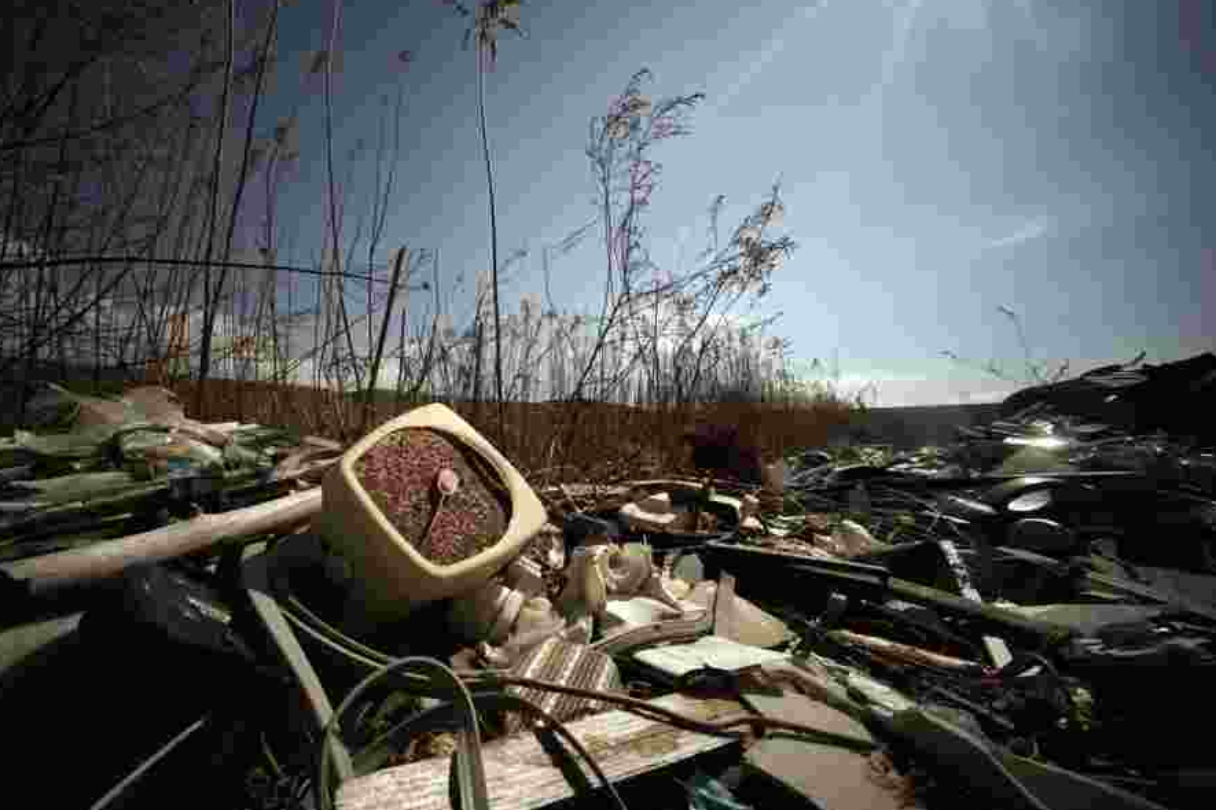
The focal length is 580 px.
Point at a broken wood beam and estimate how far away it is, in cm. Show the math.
Location: (162, 544)
Edge pixels: (10, 575), (319, 503)
Apparent size = sqrt((319 - 10)^2 + (575 - 503)^2) = 317 px
Real size ≈ 29.3 cm
Depth = focal length * real size / apparent size = 580 * 29.3 / 317 = 53.6 cm
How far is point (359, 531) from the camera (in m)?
0.53
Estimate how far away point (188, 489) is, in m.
0.65
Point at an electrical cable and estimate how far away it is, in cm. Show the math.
Location: (528, 683)
Edge pixels: (287, 615), (874, 746)
Apparent size = sqrt((874 - 287)^2 + (746 - 615)^2) = 601 px
Real size ≈ 49.2 cm
Depth = focal length * real size / apparent size = 580 * 49.2 / 601 = 47.5 cm
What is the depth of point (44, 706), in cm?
40.6
